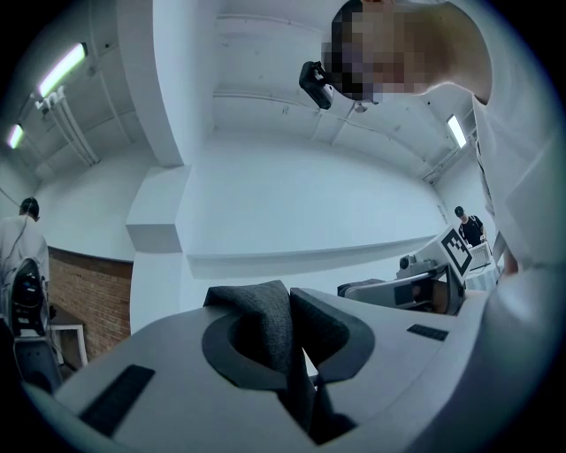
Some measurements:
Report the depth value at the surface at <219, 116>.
About 136.0 cm
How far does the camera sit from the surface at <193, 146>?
About 100.4 cm
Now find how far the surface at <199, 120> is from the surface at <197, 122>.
About 4.5 cm
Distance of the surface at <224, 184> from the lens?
About 111.3 cm
